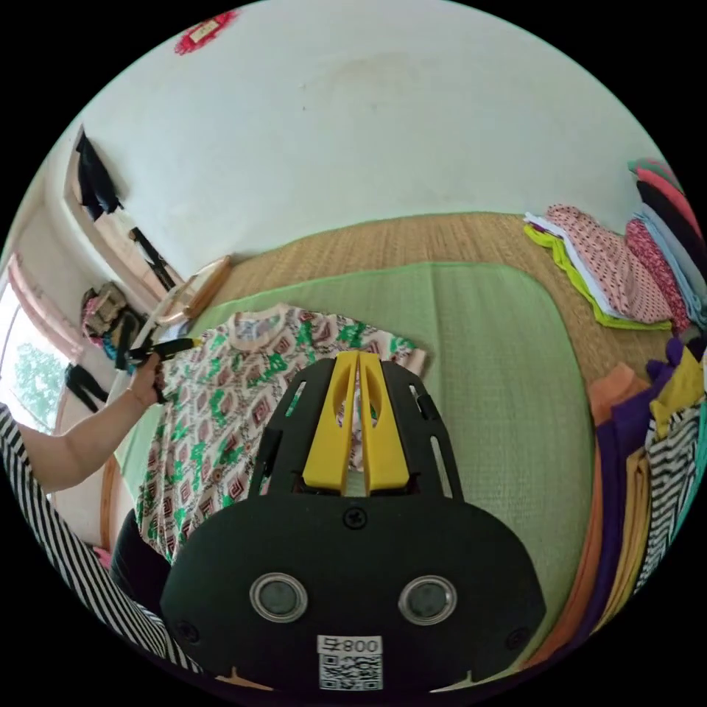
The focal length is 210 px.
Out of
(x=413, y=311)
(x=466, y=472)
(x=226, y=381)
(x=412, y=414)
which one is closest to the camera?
(x=412, y=414)

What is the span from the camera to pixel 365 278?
0.414m

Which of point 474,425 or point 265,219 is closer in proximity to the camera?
point 474,425

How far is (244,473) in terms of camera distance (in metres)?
0.269

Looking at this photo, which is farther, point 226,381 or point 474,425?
point 226,381

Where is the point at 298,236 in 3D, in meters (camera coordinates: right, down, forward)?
(-0.211, -0.447, 0.665)

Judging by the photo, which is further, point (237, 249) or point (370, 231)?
point (237, 249)

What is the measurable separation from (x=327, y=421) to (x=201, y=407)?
470 millimetres

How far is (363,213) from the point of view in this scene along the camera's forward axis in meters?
0.558

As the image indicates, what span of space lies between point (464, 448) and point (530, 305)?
259 millimetres

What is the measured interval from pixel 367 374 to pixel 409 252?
0.414m

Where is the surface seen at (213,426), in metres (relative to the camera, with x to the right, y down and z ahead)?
(-0.284, 0.134, 0.343)

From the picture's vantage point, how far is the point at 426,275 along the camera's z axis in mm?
364

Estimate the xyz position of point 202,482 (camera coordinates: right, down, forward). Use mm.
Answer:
(-288, 230, 281)

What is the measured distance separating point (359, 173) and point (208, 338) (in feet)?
2.121

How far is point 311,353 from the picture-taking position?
0.353 metres

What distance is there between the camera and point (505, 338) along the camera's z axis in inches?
9.92

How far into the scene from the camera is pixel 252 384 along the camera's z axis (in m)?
0.364

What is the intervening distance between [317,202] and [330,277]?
0.327m

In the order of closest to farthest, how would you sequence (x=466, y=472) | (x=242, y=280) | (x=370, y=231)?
(x=466, y=472) → (x=370, y=231) → (x=242, y=280)

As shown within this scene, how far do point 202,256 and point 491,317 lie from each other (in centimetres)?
119.8

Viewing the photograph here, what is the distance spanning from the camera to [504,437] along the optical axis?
192 millimetres

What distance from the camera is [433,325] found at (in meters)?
0.302
